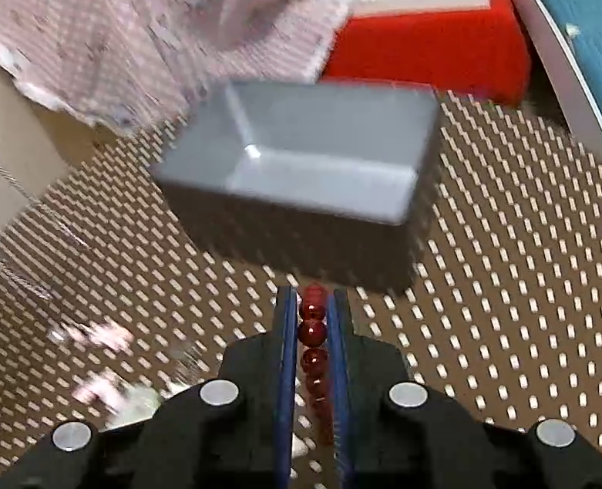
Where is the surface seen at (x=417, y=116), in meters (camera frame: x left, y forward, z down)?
(-0.067, 0.260, -0.073)

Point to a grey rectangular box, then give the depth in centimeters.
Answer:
[310, 176], 32.0 centimeters

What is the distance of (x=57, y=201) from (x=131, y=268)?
124 millimetres

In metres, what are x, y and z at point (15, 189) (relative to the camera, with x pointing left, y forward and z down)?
(0.693, 0.999, -0.113)

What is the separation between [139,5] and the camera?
0.721 metres

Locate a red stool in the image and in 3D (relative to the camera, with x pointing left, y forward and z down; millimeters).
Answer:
[433,37], at (-345, 1114, -529)

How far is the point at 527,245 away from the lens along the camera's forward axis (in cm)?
25.3

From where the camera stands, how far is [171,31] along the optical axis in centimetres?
78.5

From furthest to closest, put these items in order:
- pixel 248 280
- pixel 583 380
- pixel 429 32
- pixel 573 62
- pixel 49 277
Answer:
1. pixel 429 32
2. pixel 573 62
3. pixel 49 277
4. pixel 248 280
5. pixel 583 380

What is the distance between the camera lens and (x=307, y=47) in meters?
1.148

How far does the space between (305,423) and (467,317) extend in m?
0.100

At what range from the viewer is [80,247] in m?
0.331

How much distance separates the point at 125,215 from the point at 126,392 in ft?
0.471

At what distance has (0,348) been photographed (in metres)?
0.287

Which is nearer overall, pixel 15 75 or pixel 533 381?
pixel 533 381

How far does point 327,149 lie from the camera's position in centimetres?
31.6

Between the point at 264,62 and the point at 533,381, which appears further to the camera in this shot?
the point at 264,62

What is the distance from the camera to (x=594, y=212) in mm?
256

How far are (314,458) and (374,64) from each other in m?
1.169
